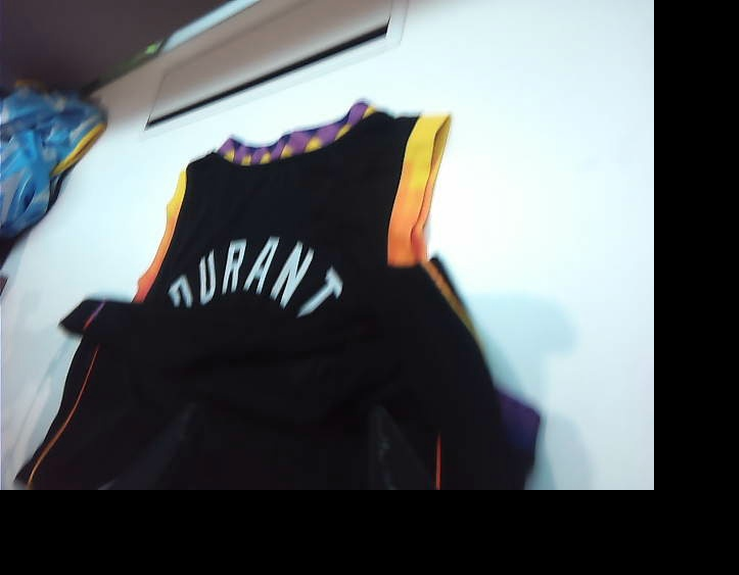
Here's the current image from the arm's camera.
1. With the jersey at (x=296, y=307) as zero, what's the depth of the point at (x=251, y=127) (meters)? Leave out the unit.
0.132
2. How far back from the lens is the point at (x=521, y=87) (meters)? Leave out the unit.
0.284
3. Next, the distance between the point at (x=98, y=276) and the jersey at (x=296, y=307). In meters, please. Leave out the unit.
0.321
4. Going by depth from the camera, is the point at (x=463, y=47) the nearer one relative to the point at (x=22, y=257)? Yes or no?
yes
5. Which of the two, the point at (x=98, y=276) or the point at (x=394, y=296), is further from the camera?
point at (x=98, y=276)
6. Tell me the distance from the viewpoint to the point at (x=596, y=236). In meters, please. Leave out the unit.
0.226
